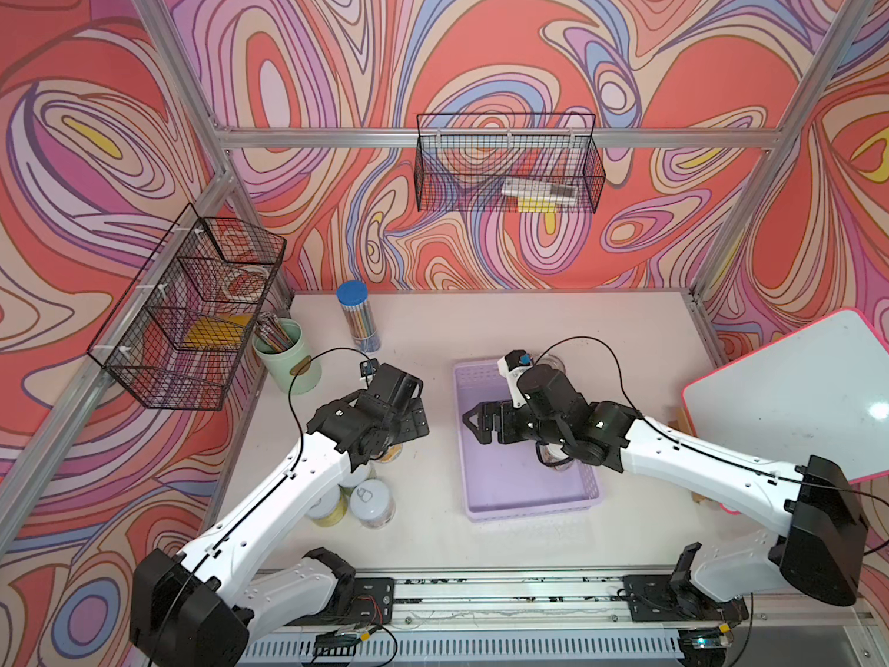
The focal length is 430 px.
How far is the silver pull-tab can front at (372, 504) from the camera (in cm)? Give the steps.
Edges: (352, 514), (392, 494)
True size ~ 8.2 cm
Size in pixels = sqrt((392 - 352)**2 + (514 - 494)**2) = 45 px
Distance from the camera = focal length * true size / size in pixels = 430 * 8.2 / 45 = 78.4 cm
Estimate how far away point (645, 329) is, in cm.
115.6
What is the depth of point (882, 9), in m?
0.706
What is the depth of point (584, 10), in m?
0.773
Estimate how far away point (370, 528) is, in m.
0.829
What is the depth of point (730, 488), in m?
0.463
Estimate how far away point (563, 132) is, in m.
0.904
